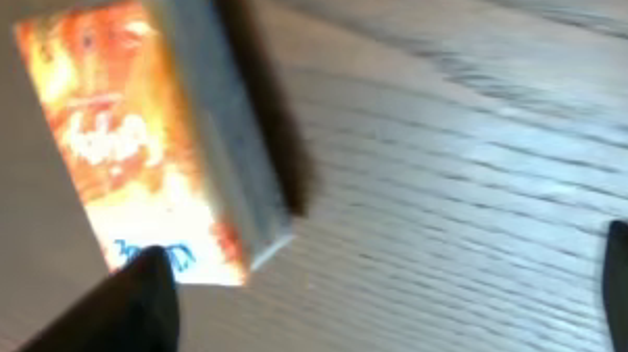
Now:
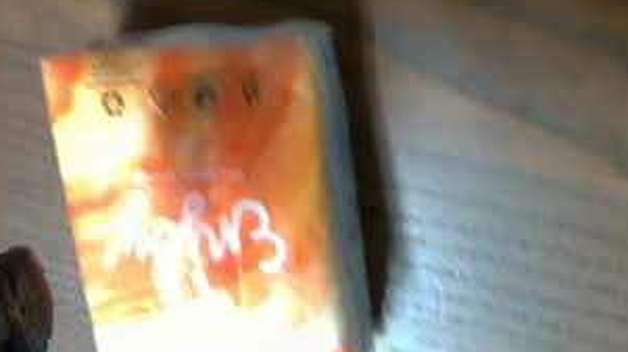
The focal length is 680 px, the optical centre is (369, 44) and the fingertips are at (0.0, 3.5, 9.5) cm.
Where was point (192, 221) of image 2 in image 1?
[105, 132]
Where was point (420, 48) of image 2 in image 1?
out of view
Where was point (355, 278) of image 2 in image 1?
[250, 171]
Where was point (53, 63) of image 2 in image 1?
[20, 27]
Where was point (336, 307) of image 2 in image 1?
[210, 192]
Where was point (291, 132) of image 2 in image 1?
[144, 62]
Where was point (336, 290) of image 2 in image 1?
[209, 179]
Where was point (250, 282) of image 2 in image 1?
[148, 174]
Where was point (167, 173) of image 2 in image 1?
[85, 98]
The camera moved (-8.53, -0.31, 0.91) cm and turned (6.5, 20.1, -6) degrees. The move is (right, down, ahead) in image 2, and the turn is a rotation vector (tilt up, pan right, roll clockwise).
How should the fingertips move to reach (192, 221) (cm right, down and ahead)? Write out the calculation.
Match in image 1: (105, 132)
Lens distortion: small
Corrected for the turn = (105, 132) rotated by (-6.5, -20.1, 6) degrees = (-255, 194)
Disparity in x = -255 - 192 = -447 px
Pixels from centre = -255 - 369 = -624 px
Depth = (focal length * move right - pixels from centre * move ahead) / disparity = (680 * (-8.53) - (-624) * 0.91) / (-447) = (-5800.4 - (-567.84)) / (-447) = -5232.56 / (-447) = 11.7 cm
Right of the camera = (x - centre x) * depth / focal length = (192 - 369) * 11.7 / 680 = -3.0 cm
Down from the camera = (y - centre y) * depth / focal length = (221 - 44) * 11.7 / 680 = 3.0 cm
Offset = (right, down, depth) - fingertips = (-3.0, 3.0, 11.7) - (0.0, 3.5, 9.5) = (-3.0, -0.5, 2.2) cm
Would the fingertips close on that exact spot? no
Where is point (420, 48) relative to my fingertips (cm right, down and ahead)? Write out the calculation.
Match in image 1: out of view, so can't triangulate
Depth ~ 13.4 cm
Right of the camera = (x - centre x) * depth / focal length = (420 - 369) * 13.4 / 680 = 1.0 cm
Down from the camera = (y - centre y) * depth / focal length = (48 - 44) * 13.4 / 680 = 0.1 cm
Offset = (right, down, depth) - fingertips = (1.0, 0.1, 13.4) - (0.0, 3.5, 9.5) = (1.0, -3.4, 3.9) cm
Would the fingertips close on that exact spot? no
